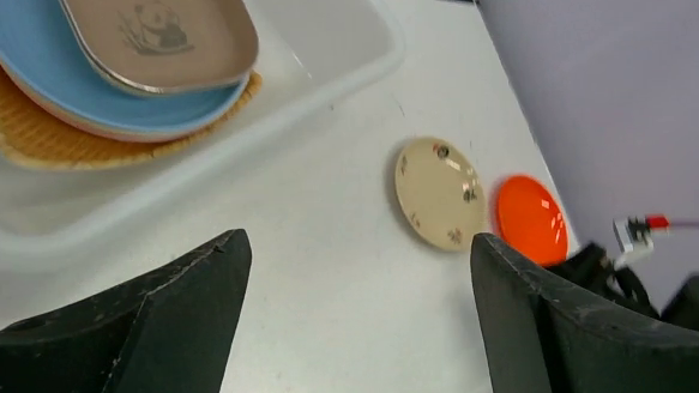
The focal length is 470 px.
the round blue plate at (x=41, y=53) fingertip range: 31.1 cm.
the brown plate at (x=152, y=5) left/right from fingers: 17.9 cm left.
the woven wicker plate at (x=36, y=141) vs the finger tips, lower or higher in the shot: Higher.
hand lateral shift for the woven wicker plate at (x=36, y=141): 22.7 cm left.
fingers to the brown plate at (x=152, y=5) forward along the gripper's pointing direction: 27.7 cm.
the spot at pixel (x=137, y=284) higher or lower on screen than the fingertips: Lower.
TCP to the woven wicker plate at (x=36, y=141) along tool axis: 14.3 cm.
